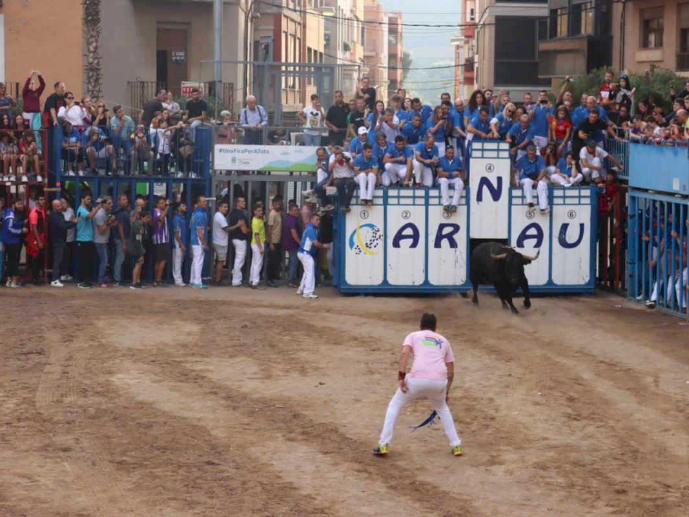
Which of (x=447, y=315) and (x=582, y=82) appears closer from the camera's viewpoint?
(x=447, y=315)

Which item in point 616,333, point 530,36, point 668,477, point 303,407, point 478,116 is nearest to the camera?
point 668,477

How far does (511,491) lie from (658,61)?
35562 mm

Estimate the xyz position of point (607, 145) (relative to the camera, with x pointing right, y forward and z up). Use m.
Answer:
(5.83, 26.04, 2.50)

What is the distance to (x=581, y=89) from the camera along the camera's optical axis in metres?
41.8

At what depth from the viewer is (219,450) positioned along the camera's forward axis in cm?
1313

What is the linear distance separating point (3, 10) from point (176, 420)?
90.7 ft

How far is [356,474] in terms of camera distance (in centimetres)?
1228

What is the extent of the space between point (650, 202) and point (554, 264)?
8.92ft

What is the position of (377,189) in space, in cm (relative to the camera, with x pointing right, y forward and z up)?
(71, 2513, 147)

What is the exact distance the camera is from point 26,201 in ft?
84.7

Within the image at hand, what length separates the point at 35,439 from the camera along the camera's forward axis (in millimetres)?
13500

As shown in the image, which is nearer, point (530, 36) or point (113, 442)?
point (113, 442)

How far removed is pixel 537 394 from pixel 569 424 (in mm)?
1685

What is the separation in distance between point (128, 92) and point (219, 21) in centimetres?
558

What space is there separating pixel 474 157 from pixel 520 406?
10.3 metres

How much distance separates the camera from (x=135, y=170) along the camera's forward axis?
2642 cm

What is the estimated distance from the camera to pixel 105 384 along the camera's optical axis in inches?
649

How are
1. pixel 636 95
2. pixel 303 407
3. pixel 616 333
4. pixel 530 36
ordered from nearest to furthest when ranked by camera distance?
pixel 303 407 → pixel 616 333 → pixel 636 95 → pixel 530 36

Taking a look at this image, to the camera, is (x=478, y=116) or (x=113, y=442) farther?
(x=478, y=116)

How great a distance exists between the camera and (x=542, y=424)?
14.6m

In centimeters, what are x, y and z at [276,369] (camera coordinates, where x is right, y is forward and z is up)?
(-102, 1765, -168)

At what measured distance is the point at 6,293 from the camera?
24.6 m
